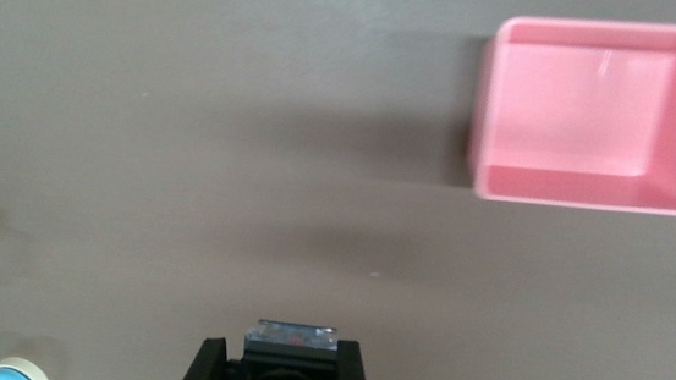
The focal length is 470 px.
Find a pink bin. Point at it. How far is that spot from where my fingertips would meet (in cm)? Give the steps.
Where the fingertips would meet: at (283, 369), depth ≈ 16.4 cm
Pink bin: at (589, 109), depth ≈ 34.1 cm
Ahead = object depth - fingertip depth = 34.1 - 16.4 = 17.7 cm
Right of the fingertips ≈ 21.1 cm
Down from the fingertips ≈ -12.4 cm
Distance = √(ahead² + right² + down²) = √(17.7² + 21.1² + (-12.4)²) = 30.2 cm
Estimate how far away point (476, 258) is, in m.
0.381
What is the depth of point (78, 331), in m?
0.443
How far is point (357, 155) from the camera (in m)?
0.369
